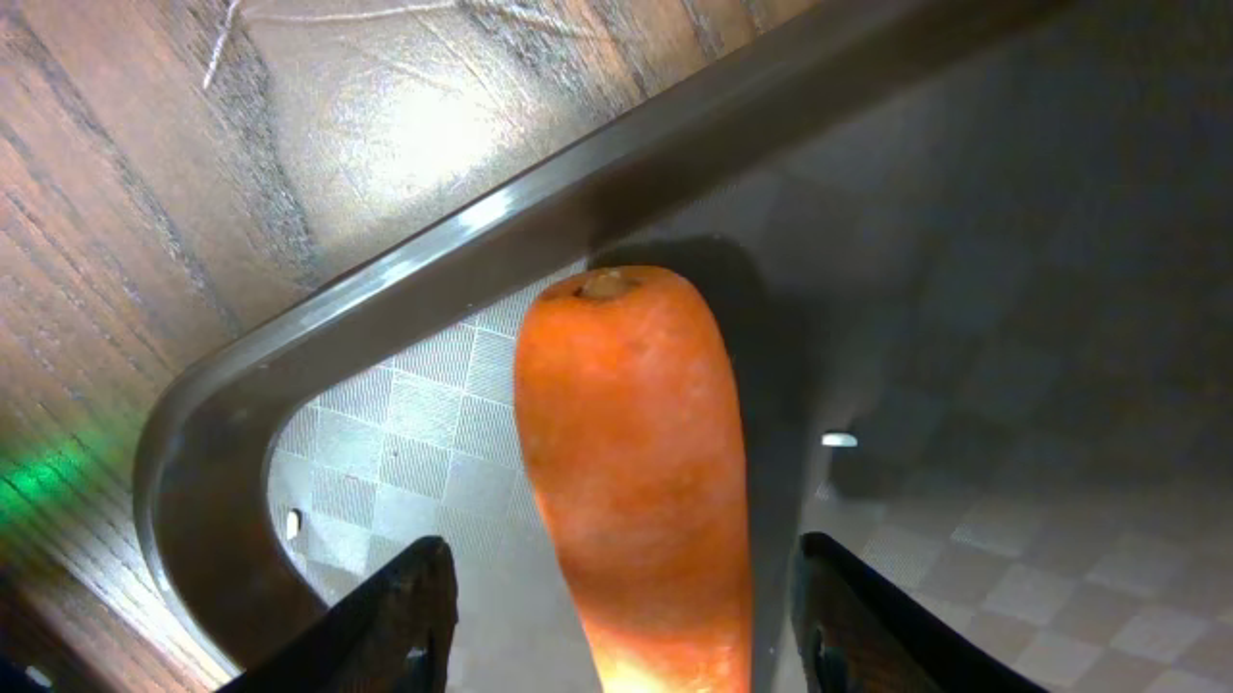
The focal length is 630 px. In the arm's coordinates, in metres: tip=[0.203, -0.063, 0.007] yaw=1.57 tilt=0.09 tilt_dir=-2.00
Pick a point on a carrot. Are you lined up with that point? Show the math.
Carrot: pixel (627, 412)
Spot straight below the gripper: (615, 569)
Offset right in the image ≈ 0.002 m
Offset up in the image ≈ 0.032 m
Image right, in the arm's axes = (cos(yaw), sin(yaw)) = (cos(1.57), sin(1.57)) = (0.001, 1.000)
Image up, in the arm's axes = (-sin(yaw), cos(yaw)) = (-1.000, 0.001)
Move = offset right * image right + offset up * image up = 0.002 * (0.001, 1.000) + 0.032 * (-1.000, 0.001) = (-0.032, 0.002) m
Target = tip + move = (0.203, -0.063) + (-0.032, 0.002) = (0.171, -0.061) m
Distance to move = sqrt((-0.032)^2 + 0.002^2) = 0.032 m
Lined up (within 0.02 m)? 0.032 >= 0.02, so no
